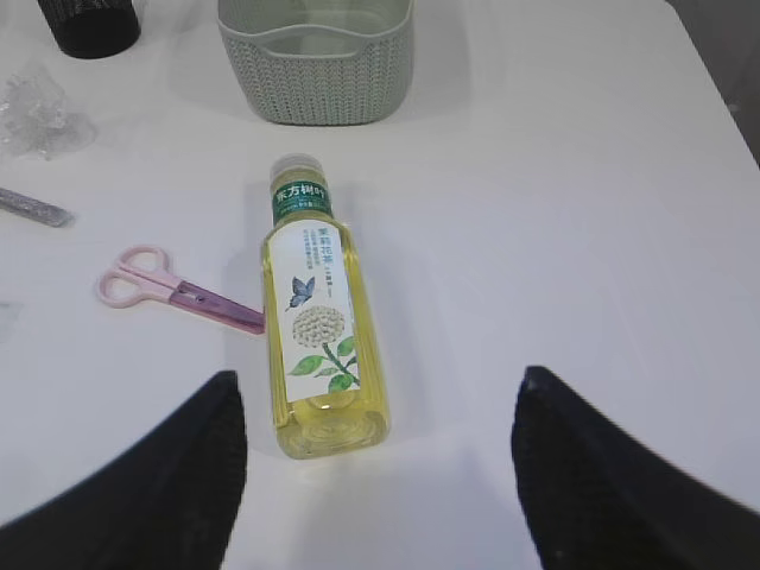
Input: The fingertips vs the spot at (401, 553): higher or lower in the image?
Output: In the image, the fingertips appear higher than the spot at (401, 553).
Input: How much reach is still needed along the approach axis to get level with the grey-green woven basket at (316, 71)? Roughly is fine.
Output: Looks like 0.37 meters.
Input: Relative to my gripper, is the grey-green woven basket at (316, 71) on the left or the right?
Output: Left, that's it.
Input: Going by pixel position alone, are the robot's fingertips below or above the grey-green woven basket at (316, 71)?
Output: The robot's fingertips appear below the grey-green woven basket at (316, 71) in the picture.
